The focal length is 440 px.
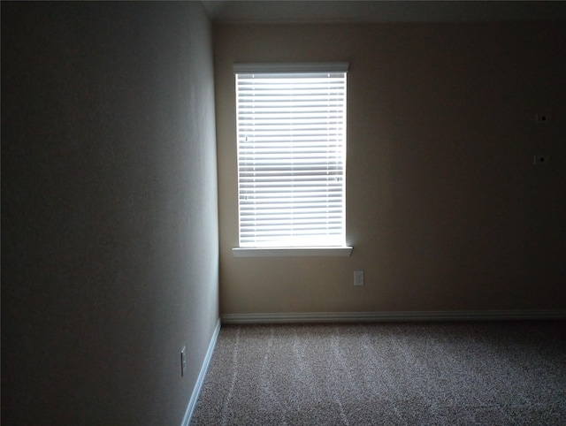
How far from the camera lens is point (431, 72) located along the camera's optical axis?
3525 mm

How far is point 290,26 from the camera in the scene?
3484mm

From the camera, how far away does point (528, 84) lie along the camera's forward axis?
3.56 m

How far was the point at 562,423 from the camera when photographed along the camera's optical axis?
88.4 inches

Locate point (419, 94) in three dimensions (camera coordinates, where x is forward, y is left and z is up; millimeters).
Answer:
(3537, -1104, 961)

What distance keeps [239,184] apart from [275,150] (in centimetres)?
41

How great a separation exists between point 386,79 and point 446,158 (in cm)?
80

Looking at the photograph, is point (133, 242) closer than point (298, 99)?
Yes

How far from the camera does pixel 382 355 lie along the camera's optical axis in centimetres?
305

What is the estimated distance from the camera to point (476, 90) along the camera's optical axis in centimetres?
355

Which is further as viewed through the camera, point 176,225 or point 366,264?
point 366,264

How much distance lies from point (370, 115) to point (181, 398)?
2.51m

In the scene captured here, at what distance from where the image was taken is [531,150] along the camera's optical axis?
11.8 feet

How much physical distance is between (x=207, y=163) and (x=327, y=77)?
49.2 inches

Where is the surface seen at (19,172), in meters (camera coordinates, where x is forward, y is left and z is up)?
(0.80, 0.48, 0.07)

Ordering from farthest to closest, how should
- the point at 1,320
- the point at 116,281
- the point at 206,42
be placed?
the point at 206,42, the point at 116,281, the point at 1,320

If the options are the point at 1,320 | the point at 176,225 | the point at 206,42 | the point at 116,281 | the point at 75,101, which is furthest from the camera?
the point at 206,42

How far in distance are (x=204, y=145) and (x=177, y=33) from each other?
2.95 ft

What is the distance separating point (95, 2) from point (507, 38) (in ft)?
11.2

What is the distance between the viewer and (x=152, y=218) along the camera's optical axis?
1.70 m

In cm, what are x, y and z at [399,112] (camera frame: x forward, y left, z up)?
(355, -94, 81)

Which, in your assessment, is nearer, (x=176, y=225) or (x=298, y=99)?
(x=176, y=225)

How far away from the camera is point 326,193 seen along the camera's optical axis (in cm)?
363
